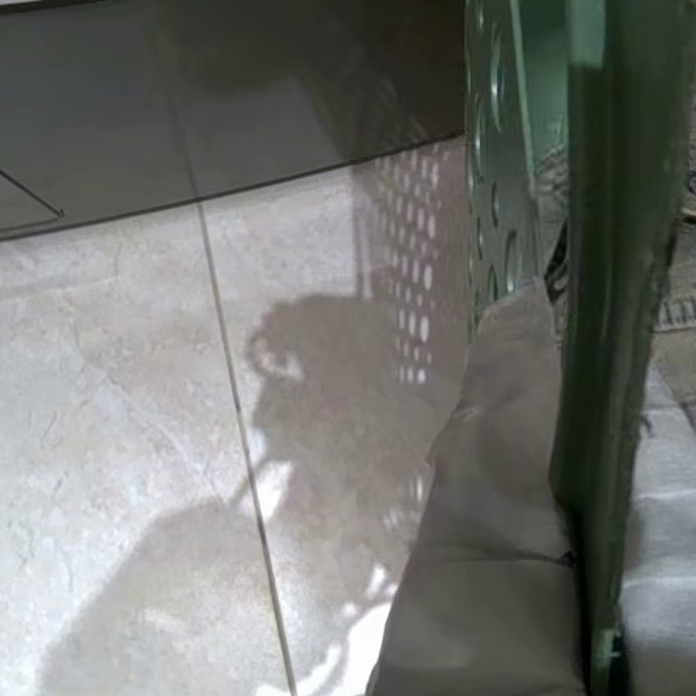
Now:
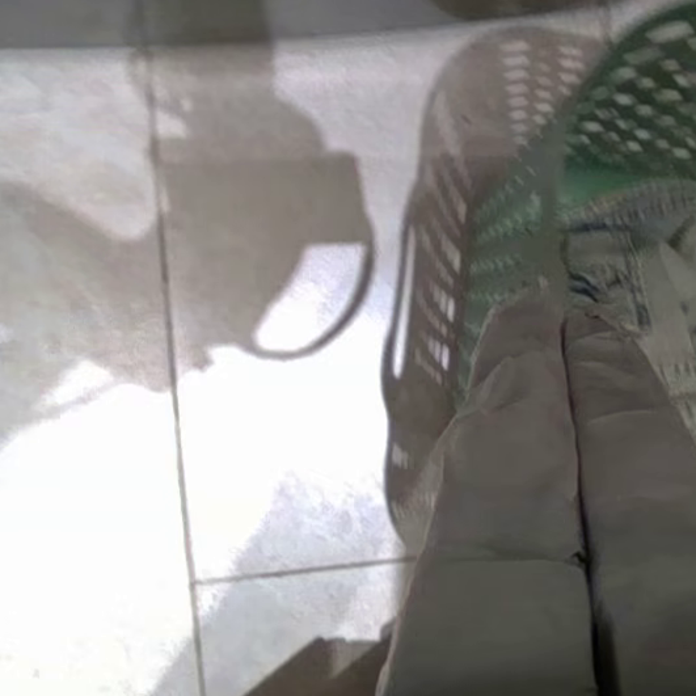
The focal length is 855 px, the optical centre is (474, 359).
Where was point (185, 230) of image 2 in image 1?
[250, 359]
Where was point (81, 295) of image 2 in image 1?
[164, 435]
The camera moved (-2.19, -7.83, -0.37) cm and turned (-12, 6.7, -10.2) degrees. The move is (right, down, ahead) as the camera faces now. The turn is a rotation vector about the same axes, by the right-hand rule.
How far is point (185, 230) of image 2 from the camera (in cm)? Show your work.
Match in image 1: (250, 359)
Lens distortion: small
With the camera's turn undone = (250, 359) rotated by (12, -6.7, 10.2) degrees = (152, 122)
Shift in y = 122 - 230 = -108 px
Pixels from centre = 122 - 359 = -237 px
Depth = (focal length × move down - pixels from centre × move ahead) / shift = (855 × (-7.83) - (-237) × (-0.37)) / (-108) = (-6694.65 - 87.69) / (-108) = -6782.34 / (-108) = 62.8 cm
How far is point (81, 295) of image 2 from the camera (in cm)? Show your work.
Match in image 1: (164, 435)
Lens distortion: small
With the camera's turn undone = (164, 435) rotated by (12, -6.7, 10.2) degrees = (49, 186)
Shift in y = 186 - 295 = -109 px
Pixels from centre = 186 - 359 = -173 px
Depth = (focal length × move down - pixels from centre × move ahead) / shift = (855 × (-7.83) - (-173) × (-0.37)) / (-109) = (-6694.65 - 64.01) / (-109) = -6758.66 / (-109) = 62.0 cm
